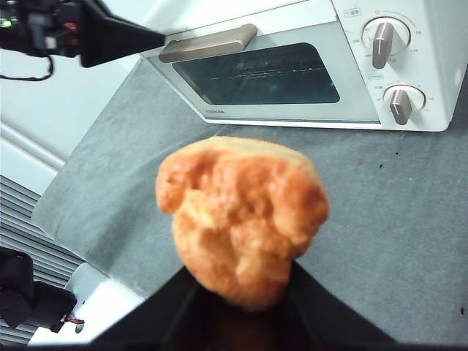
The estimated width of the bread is 1.7 inches.
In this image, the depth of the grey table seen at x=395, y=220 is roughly 13.3 inches.
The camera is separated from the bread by 3.2 inches.
